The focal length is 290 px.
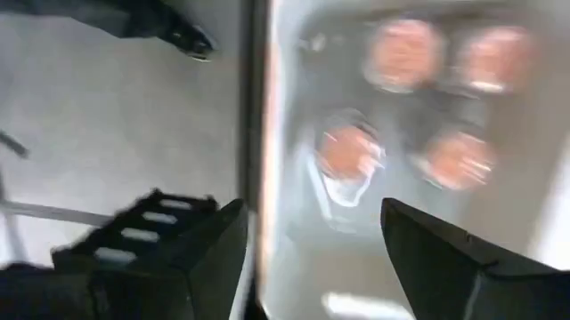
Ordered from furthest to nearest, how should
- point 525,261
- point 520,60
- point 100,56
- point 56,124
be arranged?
point 56,124
point 100,56
point 520,60
point 525,261

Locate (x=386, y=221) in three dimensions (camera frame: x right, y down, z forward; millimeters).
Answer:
(34, 21, 100)

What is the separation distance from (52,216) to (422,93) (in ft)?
4.391

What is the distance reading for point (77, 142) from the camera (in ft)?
3.144

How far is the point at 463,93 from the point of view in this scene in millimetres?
194

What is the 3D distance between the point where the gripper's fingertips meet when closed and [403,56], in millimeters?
97

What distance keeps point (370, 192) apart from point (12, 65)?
4.040 ft

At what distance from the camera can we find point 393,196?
222 mm

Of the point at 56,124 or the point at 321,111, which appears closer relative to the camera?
the point at 321,111

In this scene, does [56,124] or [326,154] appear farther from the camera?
[56,124]

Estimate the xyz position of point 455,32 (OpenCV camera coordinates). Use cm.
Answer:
(10.8, -8.4, 18.6)

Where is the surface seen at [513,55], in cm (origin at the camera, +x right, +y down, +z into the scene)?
(11.3, -5.3, 14.4)

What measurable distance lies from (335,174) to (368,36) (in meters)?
0.097

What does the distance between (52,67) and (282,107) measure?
41.16 inches

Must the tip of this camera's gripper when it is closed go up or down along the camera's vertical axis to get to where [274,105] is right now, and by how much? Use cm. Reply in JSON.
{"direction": "up", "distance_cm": 6.0}

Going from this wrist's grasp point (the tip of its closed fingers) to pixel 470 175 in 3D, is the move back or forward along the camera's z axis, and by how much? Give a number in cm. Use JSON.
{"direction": "forward", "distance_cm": 5.9}

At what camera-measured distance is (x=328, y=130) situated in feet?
0.700

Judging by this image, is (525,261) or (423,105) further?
(423,105)

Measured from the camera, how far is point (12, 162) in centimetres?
103.3

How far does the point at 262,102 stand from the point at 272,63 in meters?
0.029

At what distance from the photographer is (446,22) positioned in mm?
185

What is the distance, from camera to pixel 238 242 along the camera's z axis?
0.091m

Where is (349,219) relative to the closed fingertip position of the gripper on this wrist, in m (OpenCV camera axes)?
(0.038, 0.028, 0.125)

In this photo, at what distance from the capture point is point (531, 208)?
213mm

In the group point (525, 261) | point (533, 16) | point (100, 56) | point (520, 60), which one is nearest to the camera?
point (525, 261)

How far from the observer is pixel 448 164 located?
0.563 feet

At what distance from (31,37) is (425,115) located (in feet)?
3.869
